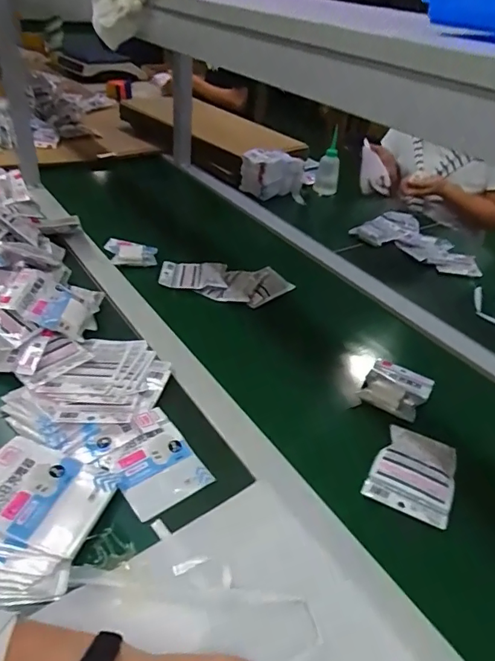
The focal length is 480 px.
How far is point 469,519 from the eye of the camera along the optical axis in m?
0.723

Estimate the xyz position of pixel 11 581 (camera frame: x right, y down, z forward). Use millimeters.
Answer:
(-224, 238, 453)

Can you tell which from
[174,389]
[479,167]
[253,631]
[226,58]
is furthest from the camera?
[479,167]

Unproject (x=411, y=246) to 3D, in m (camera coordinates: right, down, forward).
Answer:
(0.380, -0.193, 1.103)

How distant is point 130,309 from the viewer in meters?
0.818

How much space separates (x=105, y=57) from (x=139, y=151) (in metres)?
0.854

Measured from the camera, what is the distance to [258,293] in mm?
892

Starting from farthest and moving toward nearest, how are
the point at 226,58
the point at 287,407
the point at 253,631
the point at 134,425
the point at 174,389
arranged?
the point at 287,407, the point at 174,389, the point at 134,425, the point at 226,58, the point at 253,631

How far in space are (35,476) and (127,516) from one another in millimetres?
111

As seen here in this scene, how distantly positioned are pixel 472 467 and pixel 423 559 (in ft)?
0.519

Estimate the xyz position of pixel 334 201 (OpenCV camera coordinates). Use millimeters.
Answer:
(251, -371, 1374)

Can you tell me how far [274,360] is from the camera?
106.7 centimetres

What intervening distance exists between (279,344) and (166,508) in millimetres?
553

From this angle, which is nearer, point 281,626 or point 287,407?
point 281,626

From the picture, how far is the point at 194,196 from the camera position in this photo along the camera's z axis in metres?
1.478

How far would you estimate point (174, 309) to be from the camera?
35.98 inches

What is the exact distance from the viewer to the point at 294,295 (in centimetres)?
92.8

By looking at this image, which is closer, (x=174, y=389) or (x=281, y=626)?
(x=281, y=626)

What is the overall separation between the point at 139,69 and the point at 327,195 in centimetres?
121.8

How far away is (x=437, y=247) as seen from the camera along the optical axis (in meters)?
1.083

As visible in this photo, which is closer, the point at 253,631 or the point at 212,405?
the point at 253,631

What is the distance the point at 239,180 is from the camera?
4.311 feet

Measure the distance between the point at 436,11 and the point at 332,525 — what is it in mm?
509
